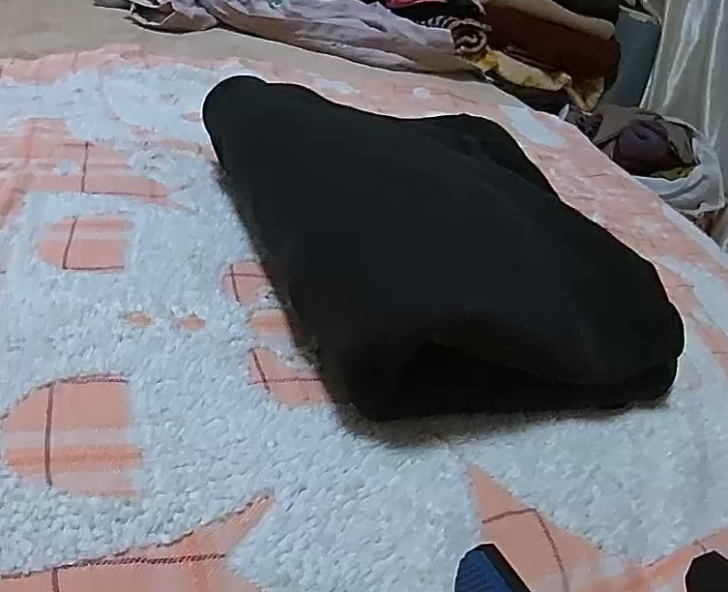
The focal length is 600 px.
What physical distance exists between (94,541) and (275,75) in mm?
596

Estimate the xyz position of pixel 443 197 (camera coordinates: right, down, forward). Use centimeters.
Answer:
(3.4, -4.1, 24.9)

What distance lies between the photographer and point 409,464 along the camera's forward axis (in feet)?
0.650

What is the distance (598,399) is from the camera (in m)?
0.260

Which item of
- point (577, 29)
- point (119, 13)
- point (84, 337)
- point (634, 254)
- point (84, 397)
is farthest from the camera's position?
point (577, 29)

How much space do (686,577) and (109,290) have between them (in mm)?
250

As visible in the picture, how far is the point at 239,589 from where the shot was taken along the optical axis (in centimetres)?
14.3

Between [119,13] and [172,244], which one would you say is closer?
[172,244]

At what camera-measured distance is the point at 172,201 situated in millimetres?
320

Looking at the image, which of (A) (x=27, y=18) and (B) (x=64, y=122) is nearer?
(B) (x=64, y=122)

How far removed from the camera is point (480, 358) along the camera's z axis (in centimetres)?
21.1

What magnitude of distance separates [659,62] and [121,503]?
2.131 metres

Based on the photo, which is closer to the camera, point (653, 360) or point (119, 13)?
point (653, 360)

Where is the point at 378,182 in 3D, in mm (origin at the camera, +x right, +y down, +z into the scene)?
(7, -48, 251)

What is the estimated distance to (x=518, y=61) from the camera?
174.6 centimetres

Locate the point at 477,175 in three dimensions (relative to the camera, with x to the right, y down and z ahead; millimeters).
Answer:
(57, -59, 285)

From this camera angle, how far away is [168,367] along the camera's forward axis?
209 mm

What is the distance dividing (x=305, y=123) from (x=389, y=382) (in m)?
0.156

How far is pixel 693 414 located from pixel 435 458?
0.575 feet

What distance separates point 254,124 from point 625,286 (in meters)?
0.203

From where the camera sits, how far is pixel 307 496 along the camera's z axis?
17.5cm

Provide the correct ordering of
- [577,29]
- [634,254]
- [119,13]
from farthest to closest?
[577,29] > [119,13] > [634,254]

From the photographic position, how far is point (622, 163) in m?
1.535
